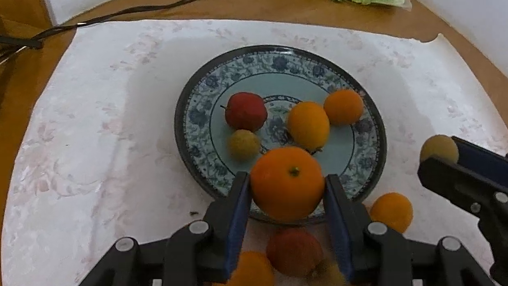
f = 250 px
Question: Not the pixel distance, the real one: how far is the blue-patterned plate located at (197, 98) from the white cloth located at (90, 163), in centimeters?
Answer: 10.7 centimeters

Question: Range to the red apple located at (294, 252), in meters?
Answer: 0.129 meters

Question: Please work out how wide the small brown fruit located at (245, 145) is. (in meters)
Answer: 0.022 meters

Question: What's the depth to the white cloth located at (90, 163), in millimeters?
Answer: 153 millimeters

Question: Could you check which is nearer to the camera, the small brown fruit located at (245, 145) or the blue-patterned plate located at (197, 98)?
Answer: the small brown fruit

